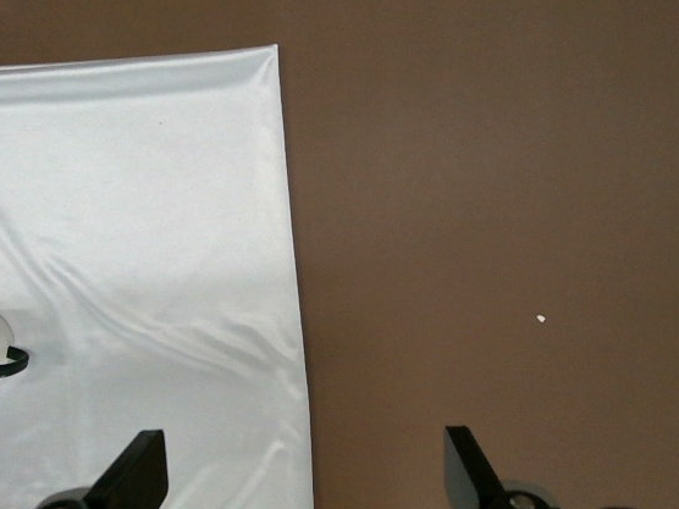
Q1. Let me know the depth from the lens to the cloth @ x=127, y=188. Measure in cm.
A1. 57.8 cm

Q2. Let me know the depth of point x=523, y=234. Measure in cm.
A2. 58.0 cm

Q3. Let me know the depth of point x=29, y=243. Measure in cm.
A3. 58.5 cm

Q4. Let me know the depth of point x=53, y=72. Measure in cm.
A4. 56.4 cm

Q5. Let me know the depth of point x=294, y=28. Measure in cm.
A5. 56.0 cm

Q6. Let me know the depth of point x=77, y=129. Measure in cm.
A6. 57.2 cm

